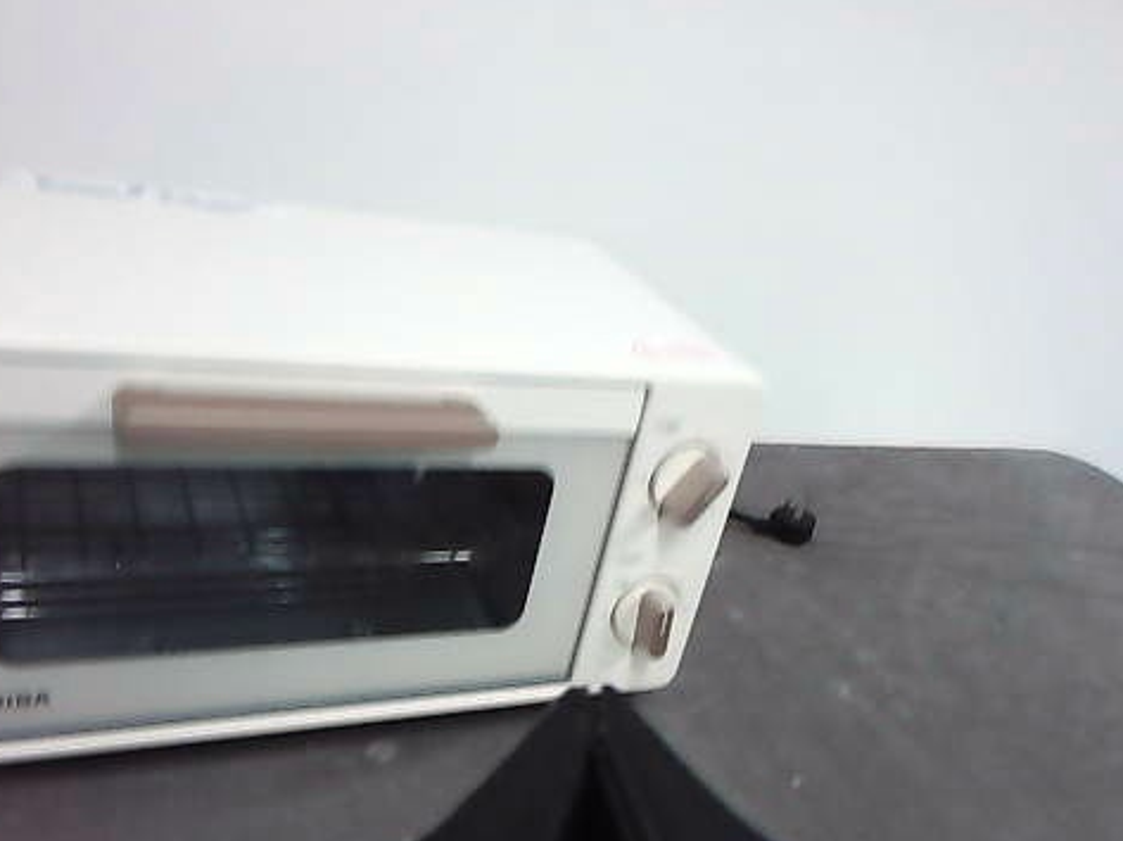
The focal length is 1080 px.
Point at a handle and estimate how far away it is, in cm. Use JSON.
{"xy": [148, 414], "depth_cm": 35.8}
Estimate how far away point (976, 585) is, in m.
0.836
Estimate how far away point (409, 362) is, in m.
0.416
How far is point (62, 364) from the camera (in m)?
0.364
